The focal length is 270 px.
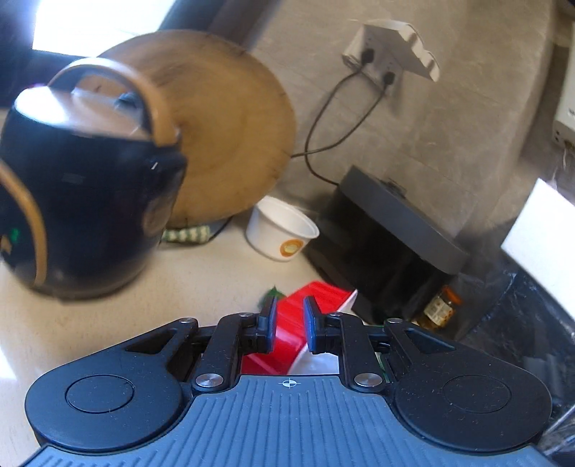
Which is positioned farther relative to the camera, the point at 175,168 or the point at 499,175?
the point at 499,175

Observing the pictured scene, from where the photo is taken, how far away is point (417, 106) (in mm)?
698

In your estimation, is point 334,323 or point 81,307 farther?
point 81,307

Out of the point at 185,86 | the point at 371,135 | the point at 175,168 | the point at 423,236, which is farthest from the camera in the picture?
the point at 371,135

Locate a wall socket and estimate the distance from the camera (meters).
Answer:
(377, 58), 0.514 meters

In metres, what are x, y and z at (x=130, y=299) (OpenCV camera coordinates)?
(-0.179, 0.072, 0.263)

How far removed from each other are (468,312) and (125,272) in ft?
2.134

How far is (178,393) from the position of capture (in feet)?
0.176

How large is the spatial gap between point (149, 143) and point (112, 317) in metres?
0.183

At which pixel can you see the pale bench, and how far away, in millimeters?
[119,323], 228 millimeters

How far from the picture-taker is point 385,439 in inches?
1.59

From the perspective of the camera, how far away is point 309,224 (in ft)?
1.873

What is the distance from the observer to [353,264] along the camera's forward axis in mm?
495

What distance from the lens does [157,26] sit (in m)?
0.353

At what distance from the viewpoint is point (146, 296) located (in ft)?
0.929

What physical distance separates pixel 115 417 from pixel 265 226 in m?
0.454

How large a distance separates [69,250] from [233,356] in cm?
17.9

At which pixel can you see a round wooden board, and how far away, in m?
(230, 144), 0.399 m

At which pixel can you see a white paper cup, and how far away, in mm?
[280, 230], 483 mm

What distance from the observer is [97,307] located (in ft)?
0.742

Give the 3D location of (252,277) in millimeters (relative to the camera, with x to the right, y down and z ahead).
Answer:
(-56, 67, 433)

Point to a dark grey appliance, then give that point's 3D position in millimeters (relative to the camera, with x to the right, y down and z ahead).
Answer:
(392, 230), at (185, -12, 442)

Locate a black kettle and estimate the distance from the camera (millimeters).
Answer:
(83,201), 149 millimeters
